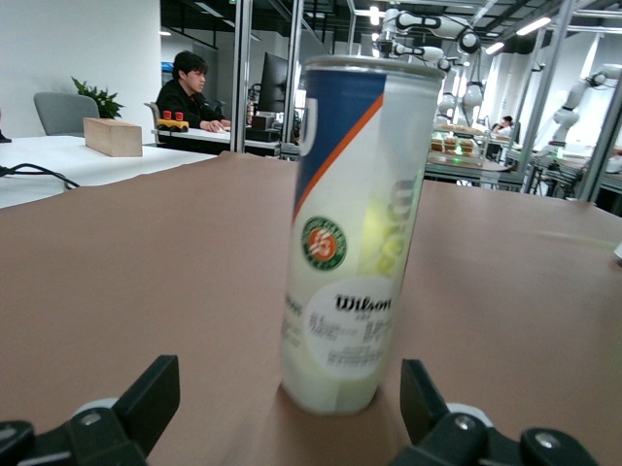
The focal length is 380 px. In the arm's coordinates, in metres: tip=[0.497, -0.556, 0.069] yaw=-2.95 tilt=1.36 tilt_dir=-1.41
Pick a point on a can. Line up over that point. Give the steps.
Can: pixel (354, 223)
Spot straight below the gripper: below the image
Offset right in the image ≈ 0.026 m
Offset up in the image ≈ 0.049 m
Image right, in the arm's axes = (cos(yaw), sin(yaw)) = (cos(-2.95), sin(-2.95)) = (-0.982, -0.190)
Image up, in the arm's axes = (-sin(yaw), cos(yaw)) = (0.190, -0.982)
Move = offset right · image right + offset up · image up = 0.026 · (-0.982, -0.190) + 0.049 · (0.190, -0.982) = (-0.016, -0.053) m
Target = tip + move = (0.497, -0.556) + (-0.016, -0.053) = (0.481, -0.609) m
Distance to move = √((-0.016)² + (-0.053)²) = 0.055 m
Already lined up (within 0.02 m)? 0.055 ≥ 0.02, so no
